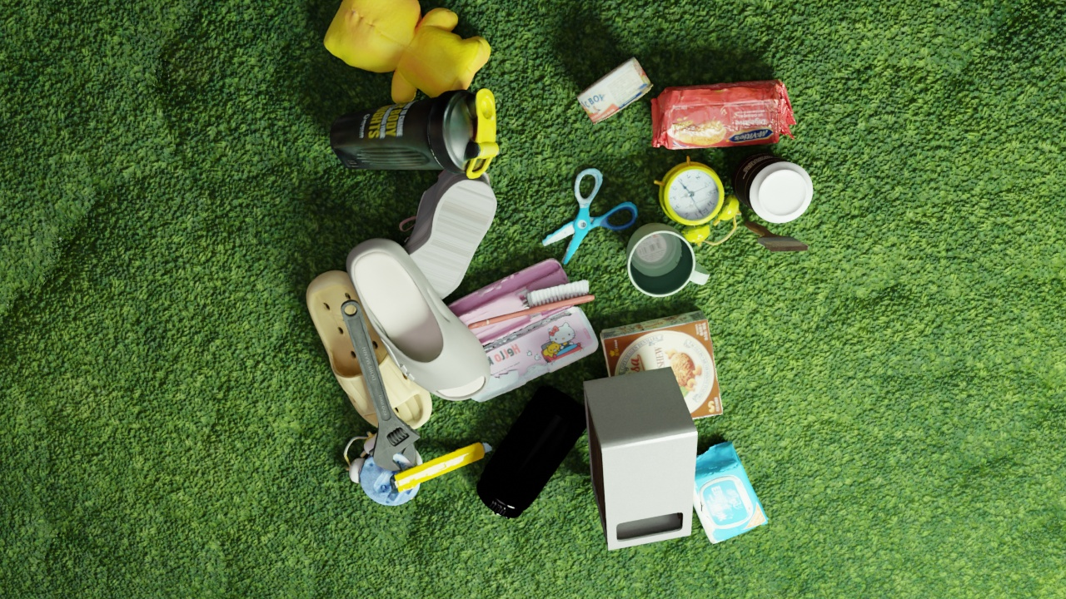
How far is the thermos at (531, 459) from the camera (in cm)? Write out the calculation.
Edge pixels: (569, 396), (491, 510)
True span parallel to the image plane ≈ 19.7 cm
Span in pixels = sqrt((569 - 491)^2 + (510 - 396)^2) = 138 px
Focal length ≈ 760 px
Distance = focal length * true span / span in pixels = 760 * 19.7 / 138 = 108.5 cm
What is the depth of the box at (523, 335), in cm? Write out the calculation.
Edge pixels: (468, 396), (597, 339)
True span parallel to the image plane ≈ 19.5 cm
Span in pixels = sqrt((597 - 468)^2 + (396 - 339)^2) = 141 px
Distance = focal length * true span / span in pixels = 760 * 19.5 / 141 = 105.1 cm
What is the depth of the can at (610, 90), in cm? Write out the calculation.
Edge pixels: (584, 111), (644, 71)
True span parallel to the image plane ≈ 8.8 cm
Span in pixels = sqrt((644 - 584)^2 + (111 - 71)^2) = 72 px
Distance = focal length * true span / span in pixels = 760 * 8.8 / 72 = 92.9 cm
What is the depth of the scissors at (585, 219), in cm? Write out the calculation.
Edge pixels: (603, 177), (542, 242)
True span parallel to the image plane ≈ 11.9 cm
Span in pixels = sqrt((603 - 542)^2 + (242 - 177)^2) = 89 px
Distance = focal length * true span / span in pixels = 760 * 11.9 / 89 = 101.6 cm
